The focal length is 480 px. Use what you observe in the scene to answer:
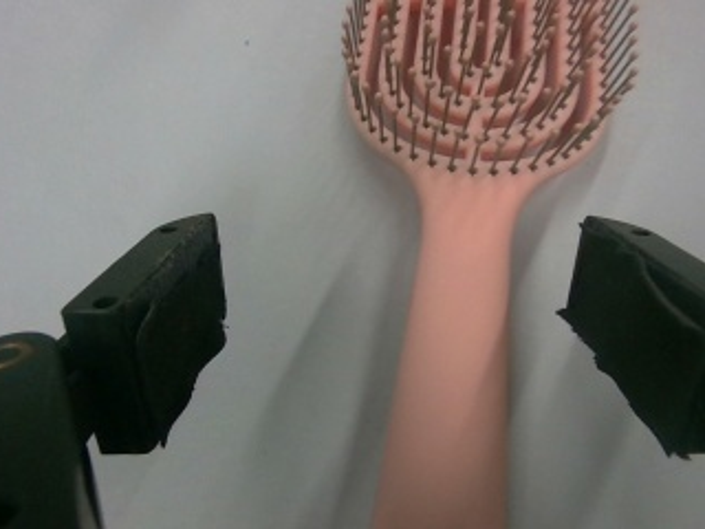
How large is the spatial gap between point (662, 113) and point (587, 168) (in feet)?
0.09

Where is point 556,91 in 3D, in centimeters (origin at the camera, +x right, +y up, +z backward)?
(5.0, 4.3, -11.5)

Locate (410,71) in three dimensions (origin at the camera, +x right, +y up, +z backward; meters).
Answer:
(0.015, 0.049, -0.120)

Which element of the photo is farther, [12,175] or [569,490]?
[12,175]

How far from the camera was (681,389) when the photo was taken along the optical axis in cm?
7.2

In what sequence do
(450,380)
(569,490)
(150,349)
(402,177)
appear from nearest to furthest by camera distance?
1. (150,349)
2. (450,380)
3. (569,490)
4. (402,177)

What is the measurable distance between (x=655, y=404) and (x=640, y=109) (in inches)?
3.73

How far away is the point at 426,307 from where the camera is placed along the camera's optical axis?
0.325 ft

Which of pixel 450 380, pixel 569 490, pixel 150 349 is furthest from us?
pixel 569 490

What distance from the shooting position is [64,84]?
0.16 m

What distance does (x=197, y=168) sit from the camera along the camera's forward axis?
0.474 feet

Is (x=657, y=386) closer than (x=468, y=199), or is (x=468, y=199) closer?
(x=657, y=386)

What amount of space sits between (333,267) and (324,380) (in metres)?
0.03

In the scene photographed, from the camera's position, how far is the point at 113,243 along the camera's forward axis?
5.59 inches

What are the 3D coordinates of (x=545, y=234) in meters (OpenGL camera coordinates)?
(0.053, 0.008, -0.129)

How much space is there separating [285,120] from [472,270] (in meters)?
0.08

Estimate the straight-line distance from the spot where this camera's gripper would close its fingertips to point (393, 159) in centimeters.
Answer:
3.5

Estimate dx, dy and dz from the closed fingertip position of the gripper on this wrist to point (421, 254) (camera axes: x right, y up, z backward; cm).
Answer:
(0.3, 0.9, -0.3)

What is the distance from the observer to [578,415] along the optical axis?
11.8 cm

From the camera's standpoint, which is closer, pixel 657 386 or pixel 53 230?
pixel 657 386

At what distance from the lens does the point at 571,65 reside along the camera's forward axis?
0.385 ft

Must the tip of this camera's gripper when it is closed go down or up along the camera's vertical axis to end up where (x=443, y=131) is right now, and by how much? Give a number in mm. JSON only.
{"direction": "up", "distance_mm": 39}

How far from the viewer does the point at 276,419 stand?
12.6 centimetres

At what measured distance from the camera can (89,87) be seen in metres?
0.15

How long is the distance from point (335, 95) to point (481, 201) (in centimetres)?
6.0

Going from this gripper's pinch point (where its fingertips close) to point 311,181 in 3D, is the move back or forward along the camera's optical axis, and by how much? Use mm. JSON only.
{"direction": "forward", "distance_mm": 27}

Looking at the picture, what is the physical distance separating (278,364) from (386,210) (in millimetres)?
52
